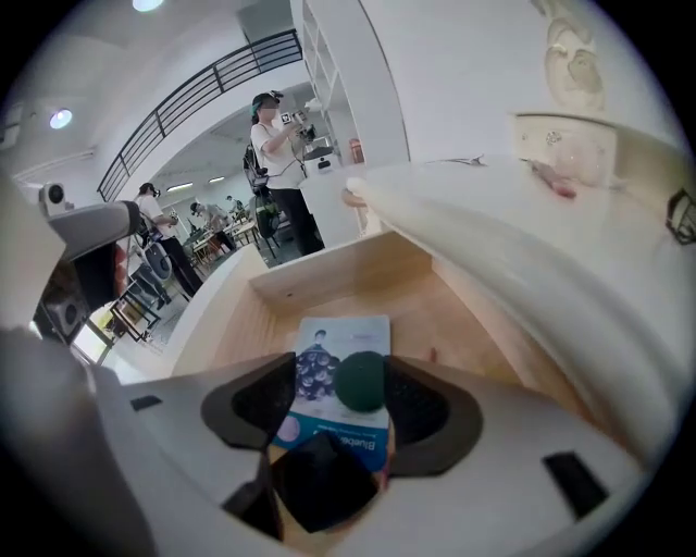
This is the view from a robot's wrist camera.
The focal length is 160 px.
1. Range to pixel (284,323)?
The camera is 22.6 cm from pixel (284,323).
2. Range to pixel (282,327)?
The camera is 22.1 cm from pixel (282,327).
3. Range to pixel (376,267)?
The camera is 21.1 cm from pixel (376,267).
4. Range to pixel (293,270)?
The camera is 20.5 cm from pixel (293,270).
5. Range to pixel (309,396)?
The camera is 13.8 cm from pixel (309,396).
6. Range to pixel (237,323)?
The camera is 15.9 cm from pixel (237,323).
